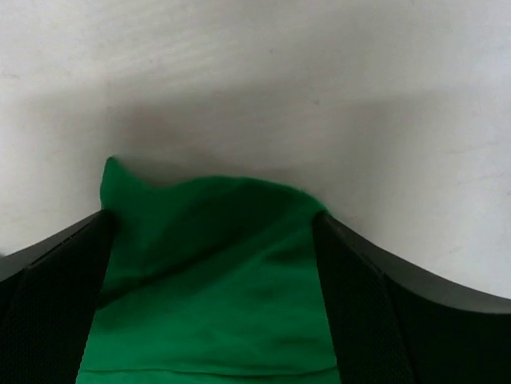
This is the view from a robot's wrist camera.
Q: How far is the green t-shirt at x=208, y=311 from my fingertips?
A: Close to 0.046 meters.
